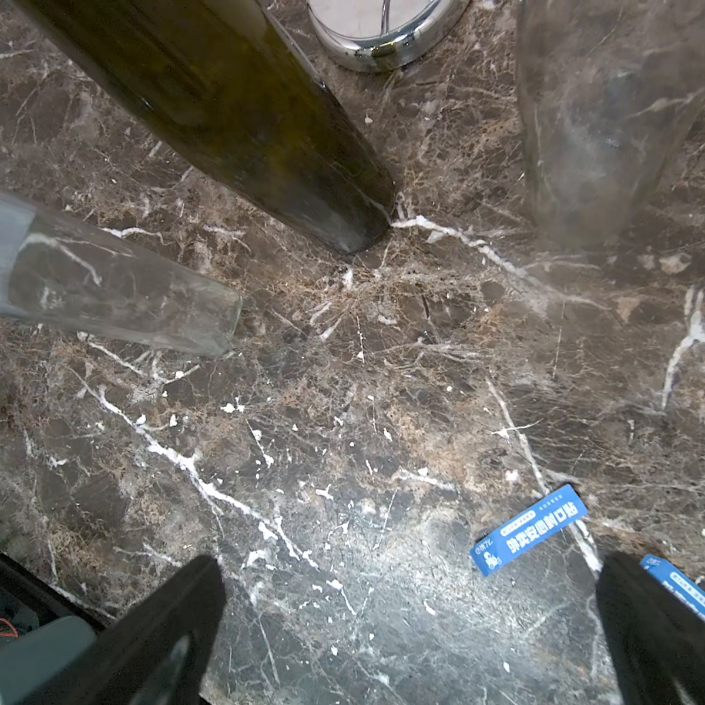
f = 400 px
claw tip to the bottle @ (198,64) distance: 0.177m
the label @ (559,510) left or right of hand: Right
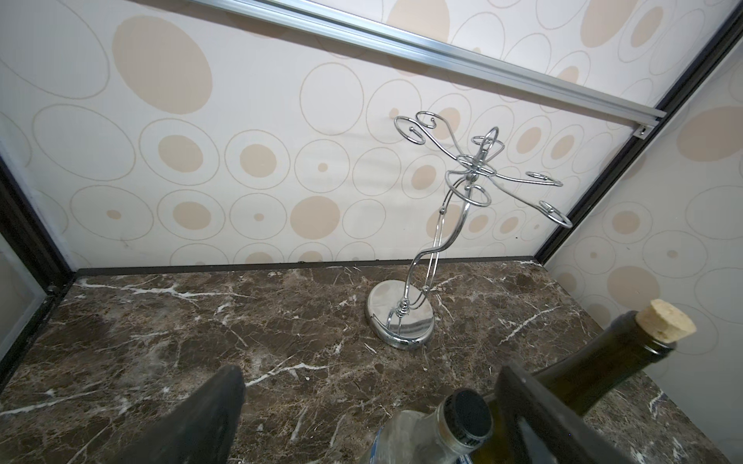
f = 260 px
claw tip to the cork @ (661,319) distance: 0.186m
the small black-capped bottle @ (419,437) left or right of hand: Right
